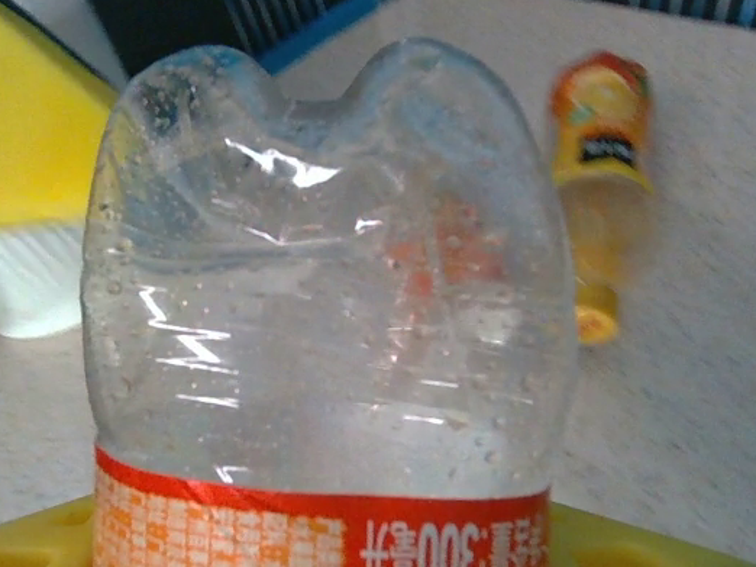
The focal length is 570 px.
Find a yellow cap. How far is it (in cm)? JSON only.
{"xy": [598, 300], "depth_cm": 27.4}
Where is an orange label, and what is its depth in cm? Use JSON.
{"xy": [202, 564], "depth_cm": 5.1}
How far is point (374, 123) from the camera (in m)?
0.07
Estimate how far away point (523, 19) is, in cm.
54.0
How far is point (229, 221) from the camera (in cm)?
7.4
